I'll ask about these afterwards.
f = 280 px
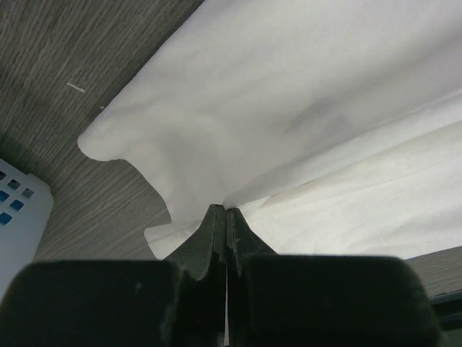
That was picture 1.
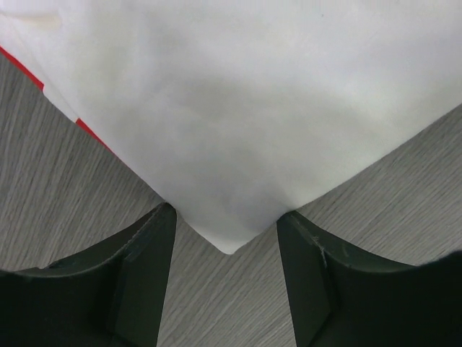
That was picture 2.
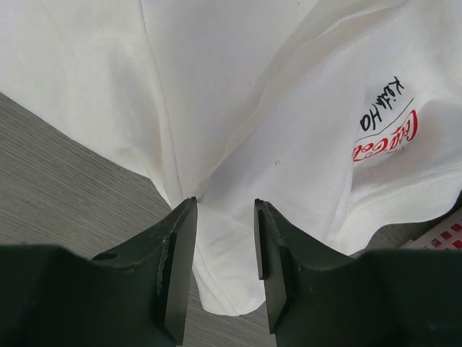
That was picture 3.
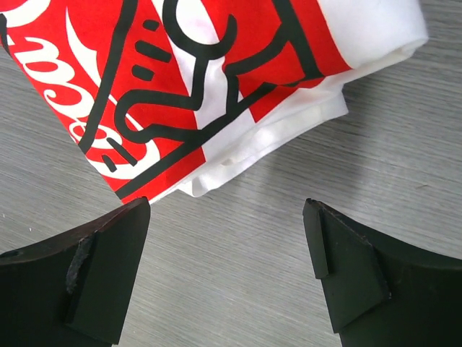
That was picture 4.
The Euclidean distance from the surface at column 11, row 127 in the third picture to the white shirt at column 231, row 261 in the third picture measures 14.9 cm.
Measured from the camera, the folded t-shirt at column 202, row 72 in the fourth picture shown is 15.2 cm away.
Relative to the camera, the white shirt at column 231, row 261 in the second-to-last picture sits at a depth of 18.9 cm.
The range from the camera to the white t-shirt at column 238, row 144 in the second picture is 13.5 cm.
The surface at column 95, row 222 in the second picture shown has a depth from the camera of 16.9 cm.
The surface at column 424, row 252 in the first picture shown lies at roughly 21.8 cm from the camera.
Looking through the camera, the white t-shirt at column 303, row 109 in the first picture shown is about 16.1 cm away.
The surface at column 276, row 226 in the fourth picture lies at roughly 19.9 cm from the camera.
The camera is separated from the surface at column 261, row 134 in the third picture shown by 16.6 cm.
